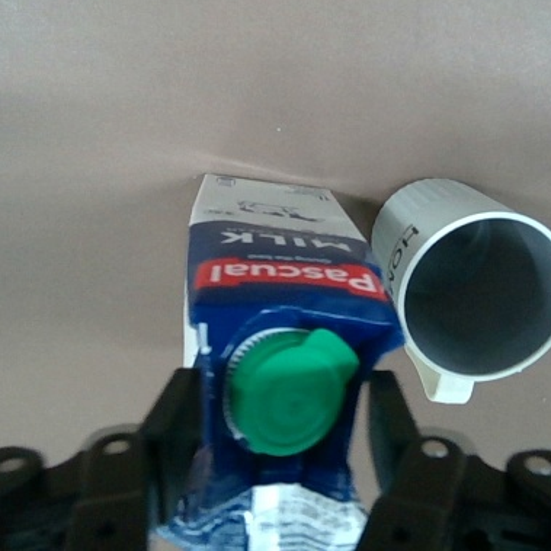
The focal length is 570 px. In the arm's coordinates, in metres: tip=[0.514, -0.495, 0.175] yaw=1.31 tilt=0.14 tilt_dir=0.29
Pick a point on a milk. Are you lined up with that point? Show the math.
Milk: pixel (278, 304)
Spot straight below the gripper: (283, 421)
Gap right in the picture ≈ 0.000 m
Gap up in the picture ≈ 0.039 m
Picture right, in the arm's axes = (cos(yaw), sin(yaw)) = (cos(1.31), sin(1.31)) = (0.258, 0.966)
Picture up, in the arm's axes = (-sin(yaw), cos(yaw)) = (-0.966, 0.258)
Move = gap right × picture right + gap up × picture up = 0.000 × (0.258, 0.966) + 0.039 × (-0.966, 0.258) = (-0.038, 0.010) m
New position = tip + move = (0.514, -0.495) + (-0.038, 0.010) = (0.476, -0.485) m
Distance to move = √((-0.038)² + 0.010²) = 0.039 m
Lined up (within 0.02 m)? 0.039 ≥ 0.02, so no
